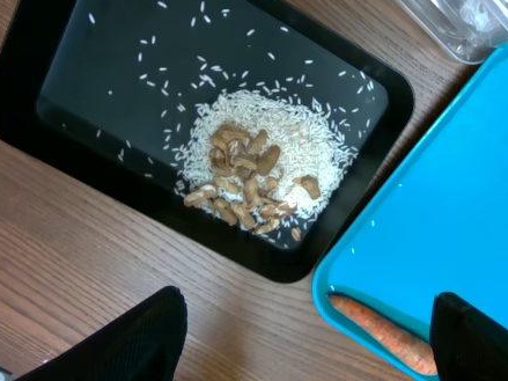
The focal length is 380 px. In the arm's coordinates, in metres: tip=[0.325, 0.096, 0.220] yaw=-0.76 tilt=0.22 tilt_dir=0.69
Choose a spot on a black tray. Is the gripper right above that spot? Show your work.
Black tray: at (68, 92)
Spot straight below the gripper: (302, 152)
Error right in the image ≈ -0.189 m
Error up in the image ≈ 0.048 m
Image right, in the arm's axes = (cos(yaw), sin(yaw)) = (cos(-0.76), sin(-0.76)) = (0.725, -0.689)
Image up, in the arm's axes = (-sin(yaw), cos(yaw)) = (0.689, 0.725)
Move = error right × image right + error up × image up = -0.189 × (0.725, -0.689) + 0.048 × (0.689, 0.725) = (-0.104, 0.165) m
Target = tip + move = (0.325, 0.096) + (-0.104, 0.165) = (0.221, 0.261) m
Distance to move = √((-0.104)² + 0.165²) = 0.195 m
Lined up (within 0.02 m)? 0.195 ≥ 0.02, so no
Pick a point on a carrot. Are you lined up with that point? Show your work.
Carrot: at (403, 344)
Spot straight below the gripper: (302, 152)
Error right in the image ≈ 0.090 m
Error up in the image ≈ -0.172 m
Image right, in the arm's axes = (cos(yaw), sin(yaw)) = (cos(-0.76), sin(-0.76)) = (0.725, -0.689)
Image up, in the arm's axes = (-sin(yaw), cos(yaw)) = (0.689, 0.725)
Move = error right × image right + error up × image up = 0.090 × (0.725, -0.689) + (-0.172) × (0.689, 0.725) = (-0.053, -0.187) m
Target = tip + move = (0.325, 0.096) + (-0.053, -0.187) = (0.272, -0.091) m
Distance to move = √((-0.053)² + (-0.187)²) = 0.194 m
Lined up (within 0.02 m)? 0.194 ≥ 0.02, so no
